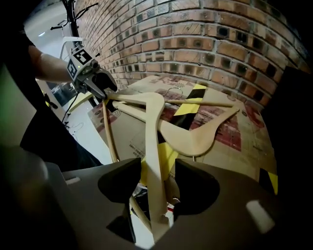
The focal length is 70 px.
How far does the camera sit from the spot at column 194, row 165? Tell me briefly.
That's 0.064 metres.
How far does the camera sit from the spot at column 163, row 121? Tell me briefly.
That's 0.152 metres.
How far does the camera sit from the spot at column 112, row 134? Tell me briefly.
That's 0.151 metres.
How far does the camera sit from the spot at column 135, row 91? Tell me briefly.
That's 0.278 metres.
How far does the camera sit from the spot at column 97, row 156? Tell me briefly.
That's 0.976 metres.
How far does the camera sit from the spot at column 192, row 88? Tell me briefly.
That's 0.268 metres.
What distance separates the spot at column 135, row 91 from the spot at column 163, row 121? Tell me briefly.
About 0.206 metres, straight-line.
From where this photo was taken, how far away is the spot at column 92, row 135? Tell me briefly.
1.210 metres from the camera.
